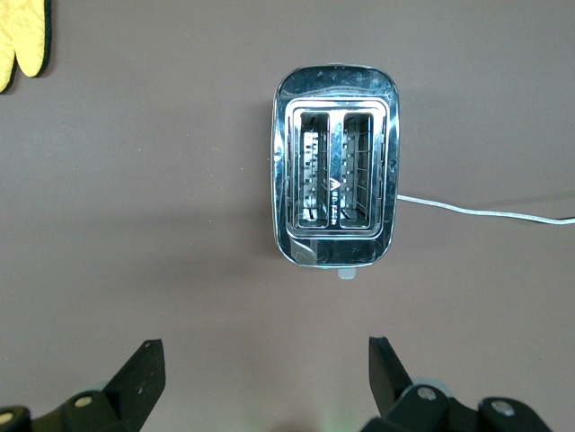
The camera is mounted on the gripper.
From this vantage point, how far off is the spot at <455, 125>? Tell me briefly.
Close to 0.579 m.
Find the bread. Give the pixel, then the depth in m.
I don't see the bread anywhere in the frame.
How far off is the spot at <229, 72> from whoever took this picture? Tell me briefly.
Looks like 0.576 m.
